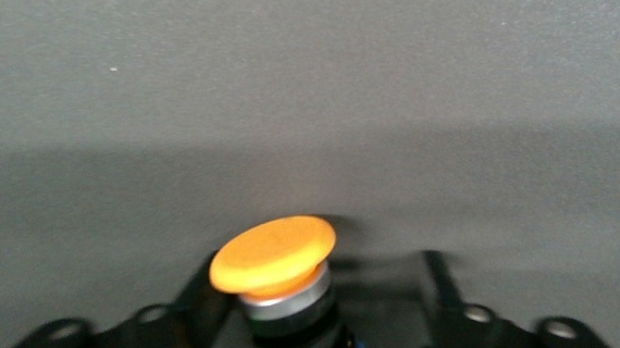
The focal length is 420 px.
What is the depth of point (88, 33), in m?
0.14
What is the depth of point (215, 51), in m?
0.14
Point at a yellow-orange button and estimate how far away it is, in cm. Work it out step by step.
Location: (265, 262)
Opposite edges: (211, 279), (335, 238)
Apparent span = √((335 - 211)² + (279 - 238)²) = 131 px
Real span ≈ 4.0 cm
Distance = focal length × real span / apparent span = 420 × 4.0 / 131 = 12.8 cm
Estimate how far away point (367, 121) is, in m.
0.14
